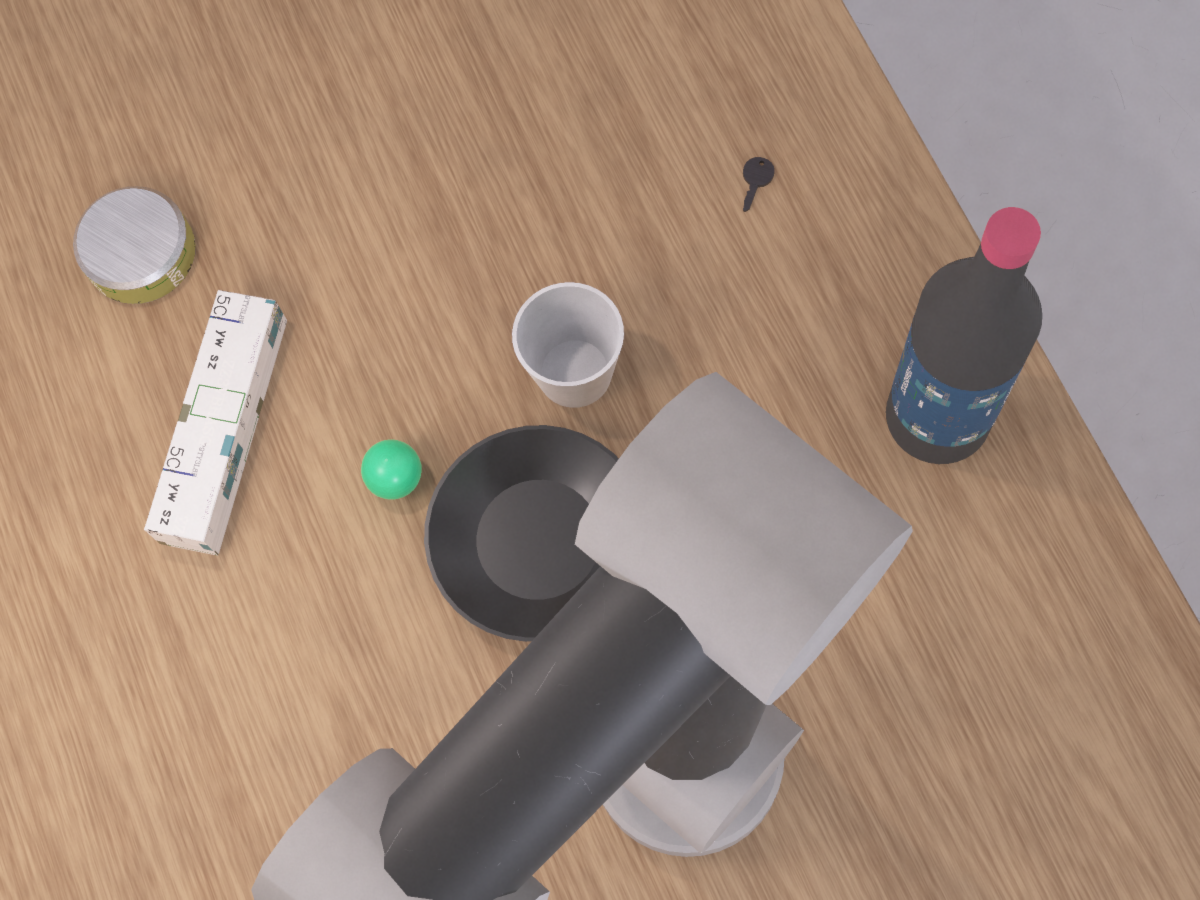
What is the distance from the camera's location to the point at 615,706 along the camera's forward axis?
28.89 inches

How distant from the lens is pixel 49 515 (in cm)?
124.0

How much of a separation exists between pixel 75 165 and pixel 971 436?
71.5 cm

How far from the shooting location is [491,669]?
118.8 centimetres

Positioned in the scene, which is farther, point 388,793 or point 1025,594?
point 1025,594

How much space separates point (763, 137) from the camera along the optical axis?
1308mm

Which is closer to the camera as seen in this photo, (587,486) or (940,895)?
(940,895)

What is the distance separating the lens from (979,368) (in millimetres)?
1041

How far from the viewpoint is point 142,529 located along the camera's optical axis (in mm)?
1233

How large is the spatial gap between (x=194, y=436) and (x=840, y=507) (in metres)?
0.645

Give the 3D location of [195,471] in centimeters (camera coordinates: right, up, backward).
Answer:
(-28.5, -1.5, -120.3)

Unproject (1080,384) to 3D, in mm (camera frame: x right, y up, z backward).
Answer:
(526, 72, -1867)

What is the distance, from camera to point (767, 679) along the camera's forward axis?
0.694 meters

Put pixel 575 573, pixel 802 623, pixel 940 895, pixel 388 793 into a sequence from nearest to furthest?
pixel 802 623
pixel 388 793
pixel 940 895
pixel 575 573

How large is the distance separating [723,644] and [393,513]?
1.850 ft

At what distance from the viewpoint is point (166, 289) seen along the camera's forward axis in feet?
4.199

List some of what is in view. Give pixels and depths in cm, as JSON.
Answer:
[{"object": "bottle", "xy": [967, 344], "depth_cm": 102.9}, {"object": "ball", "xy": [391, 469], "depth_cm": 119.4}]

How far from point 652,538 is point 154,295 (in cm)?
69.6
